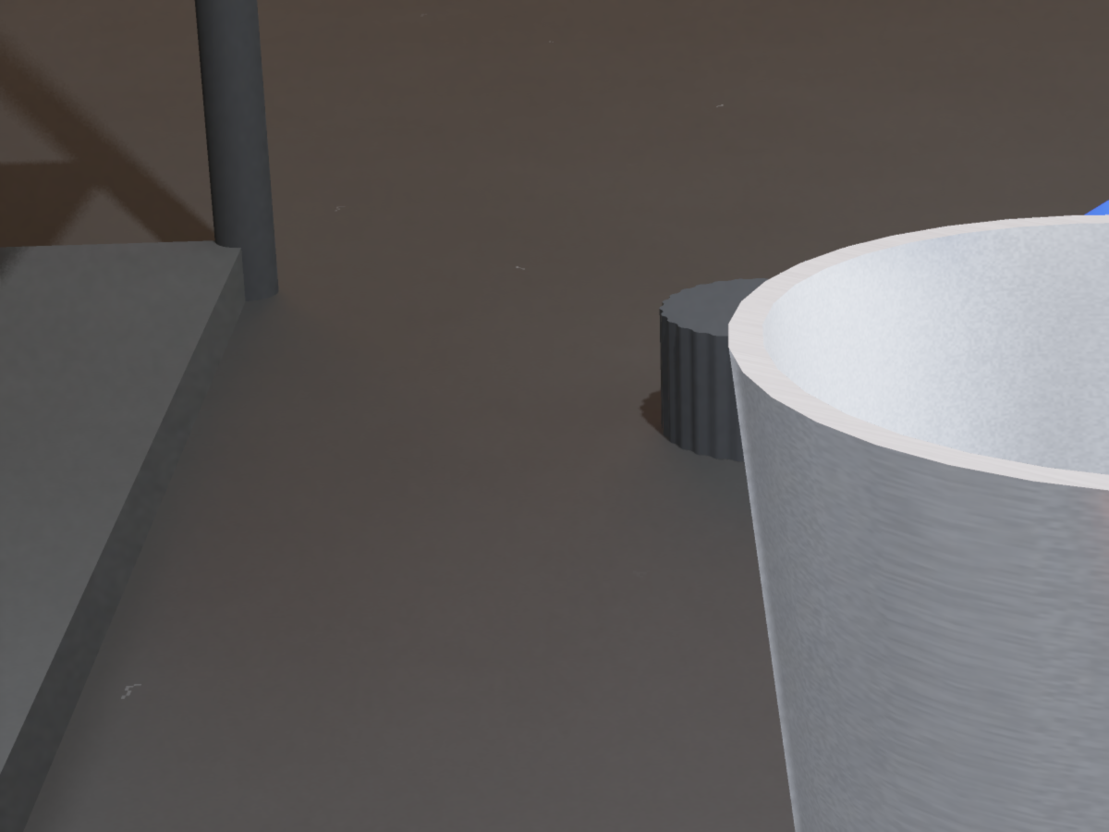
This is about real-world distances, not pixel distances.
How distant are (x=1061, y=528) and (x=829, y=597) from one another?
2.5 centimetres

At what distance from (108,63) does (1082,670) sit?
68.0cm

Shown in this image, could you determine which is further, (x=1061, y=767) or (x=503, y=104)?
(x=503, y=104)

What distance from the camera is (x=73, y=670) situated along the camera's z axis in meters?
0.347

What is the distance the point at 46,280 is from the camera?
0.516 m

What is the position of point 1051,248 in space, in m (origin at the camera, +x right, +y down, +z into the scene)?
(0.050, -0.017, 0.236)

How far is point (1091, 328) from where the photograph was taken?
23.8 cm

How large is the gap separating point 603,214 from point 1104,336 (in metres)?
0.369

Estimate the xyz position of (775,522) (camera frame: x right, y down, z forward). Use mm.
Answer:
(19, 9, 197)

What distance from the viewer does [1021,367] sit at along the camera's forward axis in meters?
0.238

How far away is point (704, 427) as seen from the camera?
1.430 feet

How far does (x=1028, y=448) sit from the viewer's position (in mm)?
240

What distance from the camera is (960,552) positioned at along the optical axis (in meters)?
0.177

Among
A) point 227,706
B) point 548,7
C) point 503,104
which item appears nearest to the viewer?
point 227,706

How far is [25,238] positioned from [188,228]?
42mm

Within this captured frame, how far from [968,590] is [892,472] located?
0.011 m

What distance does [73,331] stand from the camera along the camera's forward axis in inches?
18.90

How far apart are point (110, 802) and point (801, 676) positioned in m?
0.149

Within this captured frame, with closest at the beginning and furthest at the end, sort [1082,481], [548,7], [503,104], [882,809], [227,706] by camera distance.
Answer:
[1082,481] < [882,809] < [227,706] < [503,104] < [548,7]

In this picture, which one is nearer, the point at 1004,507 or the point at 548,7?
the point at 1004,507

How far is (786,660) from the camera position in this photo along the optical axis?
0.669ft

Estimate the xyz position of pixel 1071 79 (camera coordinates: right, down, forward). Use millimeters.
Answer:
(163, -106, 739)
